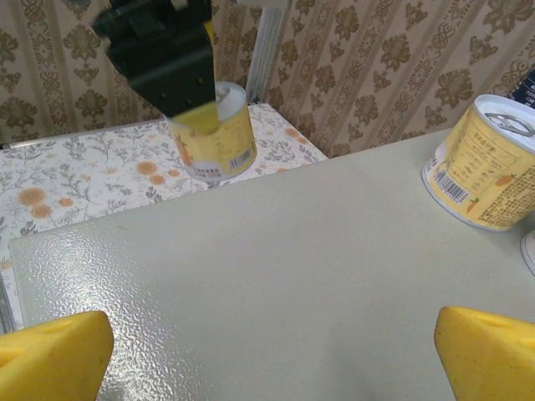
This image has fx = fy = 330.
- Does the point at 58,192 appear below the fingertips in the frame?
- No.
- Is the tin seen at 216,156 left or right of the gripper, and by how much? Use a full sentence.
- The left-right offset of the tin seen at 216,156 with respect to the end effector is 0.045 meters to the left.
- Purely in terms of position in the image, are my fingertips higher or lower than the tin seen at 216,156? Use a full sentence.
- The fingertips are lower in the image.
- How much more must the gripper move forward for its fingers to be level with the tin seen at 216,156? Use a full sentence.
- The forward offset of the tin seen at 216,156 from the gripper's fingertips along the approach axis is 0.198 meters.
